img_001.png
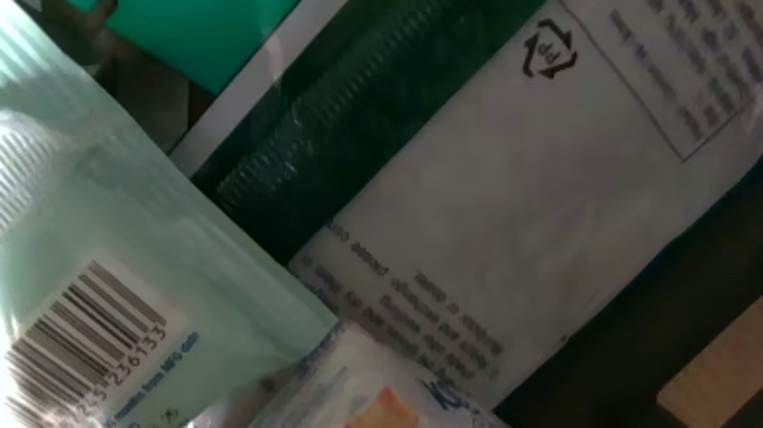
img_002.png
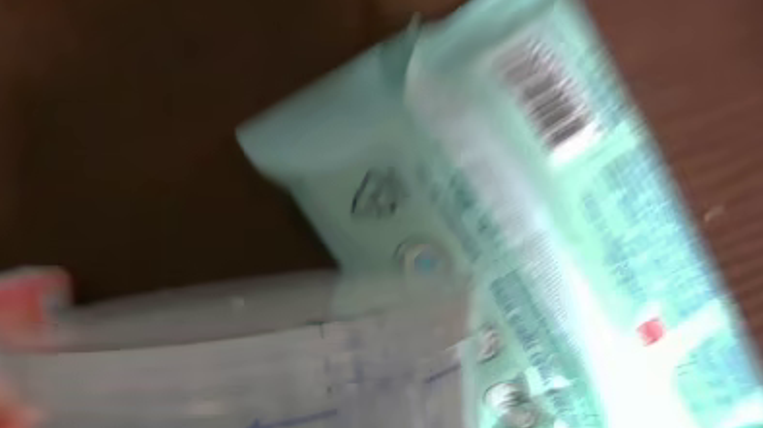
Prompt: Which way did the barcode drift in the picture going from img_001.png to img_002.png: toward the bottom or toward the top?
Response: toward the top

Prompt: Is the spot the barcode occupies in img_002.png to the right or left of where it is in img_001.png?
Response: right

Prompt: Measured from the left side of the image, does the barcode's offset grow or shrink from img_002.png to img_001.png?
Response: shrink

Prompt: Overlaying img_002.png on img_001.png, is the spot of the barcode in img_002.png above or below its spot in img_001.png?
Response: above

